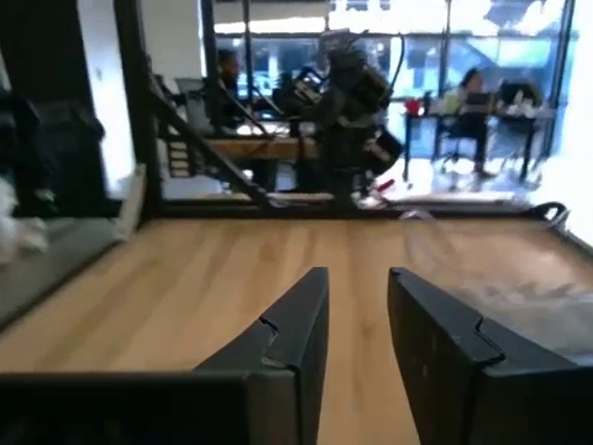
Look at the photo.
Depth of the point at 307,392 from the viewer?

Approximately 2.5 inches.

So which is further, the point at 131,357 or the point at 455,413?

Looks like the point at 131,357.

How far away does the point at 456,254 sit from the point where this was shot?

Maybe 22.9 inches.

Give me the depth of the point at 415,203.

30.3 inches from the camera.

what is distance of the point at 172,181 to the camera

I'd say 30.8 inches.

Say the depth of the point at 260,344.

Maybe 2.6 inches.

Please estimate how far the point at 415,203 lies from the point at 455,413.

Somewhere around 29.1 inches.

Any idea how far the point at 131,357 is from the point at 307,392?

About 14.9 inches, straight-line.

